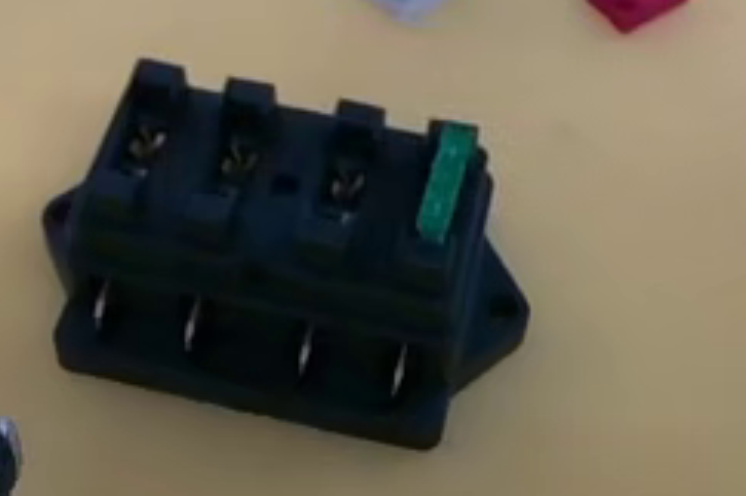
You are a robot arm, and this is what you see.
In terms of width, is the black fuse box at x=260, y=257 smaller than 3.7 centimetres? Write 1 for yes and 0 for no.

0

Compared to the green fuse, is the black fuse box at x=260, y=257 down or up on screen?

down

For the black fuse box at x=260, y=257 to end up horizontally centred in the image, which way sideways does it need to move?

right

To end up at the black fuse box at x=260, y=257, should the green fuse be nudged left or right?

left

